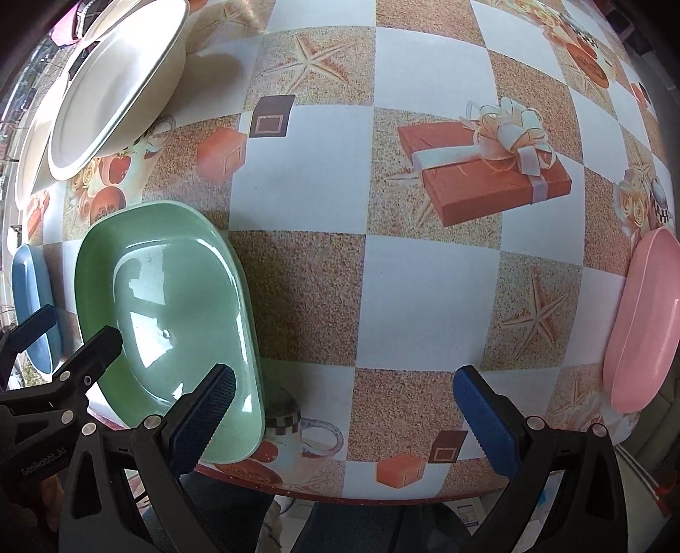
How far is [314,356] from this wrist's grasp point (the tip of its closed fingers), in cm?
2.2

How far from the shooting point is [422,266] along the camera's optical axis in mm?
127

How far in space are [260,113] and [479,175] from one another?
0.124 m

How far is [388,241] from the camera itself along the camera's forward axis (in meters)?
0.126

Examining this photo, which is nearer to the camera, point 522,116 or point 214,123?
point 522,116

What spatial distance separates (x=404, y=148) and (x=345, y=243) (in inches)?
2.28

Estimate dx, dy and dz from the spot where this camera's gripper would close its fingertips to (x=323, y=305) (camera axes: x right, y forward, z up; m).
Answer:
(-0.011, 0.008, 0.028)

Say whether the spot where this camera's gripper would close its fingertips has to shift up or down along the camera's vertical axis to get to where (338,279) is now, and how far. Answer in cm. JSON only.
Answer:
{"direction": "up", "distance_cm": 4.2}

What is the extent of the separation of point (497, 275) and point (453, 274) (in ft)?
0.084

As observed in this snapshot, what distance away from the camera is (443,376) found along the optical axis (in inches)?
5.40

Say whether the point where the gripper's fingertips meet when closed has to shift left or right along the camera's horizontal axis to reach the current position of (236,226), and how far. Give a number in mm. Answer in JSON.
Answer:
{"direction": "left", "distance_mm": 60}

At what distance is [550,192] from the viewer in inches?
4.21

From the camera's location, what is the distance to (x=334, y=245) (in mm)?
130

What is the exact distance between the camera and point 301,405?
152 mm

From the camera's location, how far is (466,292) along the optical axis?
0.415ft

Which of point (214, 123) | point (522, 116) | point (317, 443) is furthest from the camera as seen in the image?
point (317, 443)

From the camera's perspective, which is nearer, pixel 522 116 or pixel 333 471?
pixel 522 116

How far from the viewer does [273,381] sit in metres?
0.151

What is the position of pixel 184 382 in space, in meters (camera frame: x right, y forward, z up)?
(-0.108, 0.149, -0.063)

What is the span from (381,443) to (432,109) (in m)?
0.202

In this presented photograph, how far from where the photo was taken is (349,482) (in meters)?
0.164

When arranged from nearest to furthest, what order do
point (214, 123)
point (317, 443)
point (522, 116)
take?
point (522, 116)
point (214, 123)
point (317, 443)

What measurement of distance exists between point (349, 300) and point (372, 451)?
0.108 meters

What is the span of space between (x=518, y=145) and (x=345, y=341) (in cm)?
14.8

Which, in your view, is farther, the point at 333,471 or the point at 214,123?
the point at 333,471

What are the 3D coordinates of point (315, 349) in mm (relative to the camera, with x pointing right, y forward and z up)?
(-15, 143, -33)

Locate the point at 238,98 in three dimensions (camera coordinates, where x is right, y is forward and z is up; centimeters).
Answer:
(-6.3, 11.9, 11.6)
